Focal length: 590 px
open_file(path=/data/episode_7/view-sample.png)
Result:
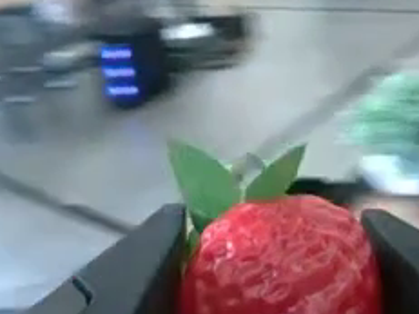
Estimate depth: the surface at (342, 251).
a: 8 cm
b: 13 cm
a
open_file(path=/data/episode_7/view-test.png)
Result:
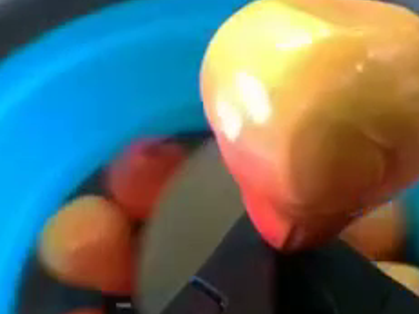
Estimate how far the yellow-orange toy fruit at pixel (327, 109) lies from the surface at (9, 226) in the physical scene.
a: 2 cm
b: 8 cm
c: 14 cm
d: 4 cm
c
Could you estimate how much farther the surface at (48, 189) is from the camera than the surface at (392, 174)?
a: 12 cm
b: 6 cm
a
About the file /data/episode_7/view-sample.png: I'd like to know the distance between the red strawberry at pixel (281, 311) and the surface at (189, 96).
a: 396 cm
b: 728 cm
a
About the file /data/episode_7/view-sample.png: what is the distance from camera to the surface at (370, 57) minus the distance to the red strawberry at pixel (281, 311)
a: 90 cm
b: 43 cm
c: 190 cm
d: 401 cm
d
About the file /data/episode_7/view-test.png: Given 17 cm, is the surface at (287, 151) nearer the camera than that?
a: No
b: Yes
b
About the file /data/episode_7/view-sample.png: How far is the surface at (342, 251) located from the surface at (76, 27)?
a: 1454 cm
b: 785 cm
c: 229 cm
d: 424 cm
d
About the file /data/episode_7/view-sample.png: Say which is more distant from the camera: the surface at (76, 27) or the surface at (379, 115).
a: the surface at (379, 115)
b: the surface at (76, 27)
b
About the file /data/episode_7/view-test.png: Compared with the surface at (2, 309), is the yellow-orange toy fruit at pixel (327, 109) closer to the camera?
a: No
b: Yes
b
